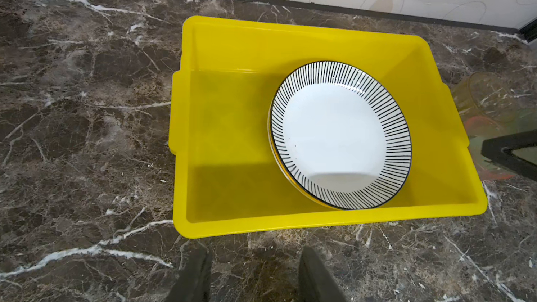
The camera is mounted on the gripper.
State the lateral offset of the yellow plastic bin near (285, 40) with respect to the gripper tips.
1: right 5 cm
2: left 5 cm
1: right 5 cm
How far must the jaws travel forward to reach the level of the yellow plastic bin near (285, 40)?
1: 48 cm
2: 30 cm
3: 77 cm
2: 30 cm
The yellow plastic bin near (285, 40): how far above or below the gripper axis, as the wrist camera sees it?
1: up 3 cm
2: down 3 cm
1: up 3 cm
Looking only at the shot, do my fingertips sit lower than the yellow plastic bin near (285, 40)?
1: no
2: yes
2: yes
